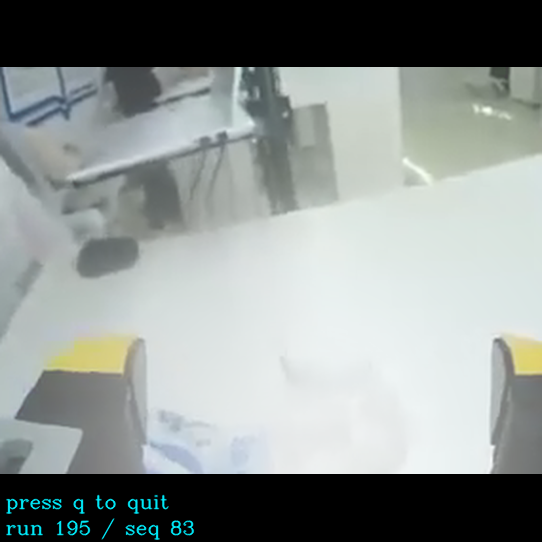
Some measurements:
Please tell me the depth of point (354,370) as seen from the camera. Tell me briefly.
About 0.340 m from the camera.
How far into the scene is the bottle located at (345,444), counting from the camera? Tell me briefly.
Roughly 0.145 m from the viewpoint.
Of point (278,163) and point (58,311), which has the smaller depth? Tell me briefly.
Going with point (58,311).
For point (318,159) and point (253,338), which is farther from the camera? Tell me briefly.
Probably point (318,159).
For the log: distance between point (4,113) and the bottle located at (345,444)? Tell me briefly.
Around 2.951 m.
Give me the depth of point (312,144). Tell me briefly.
The camera is 1.969 m from point (312,144).
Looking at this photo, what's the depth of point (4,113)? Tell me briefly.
Roughly 2.180 m.
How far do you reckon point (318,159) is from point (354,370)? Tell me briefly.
Around 1.806 m, point to point.
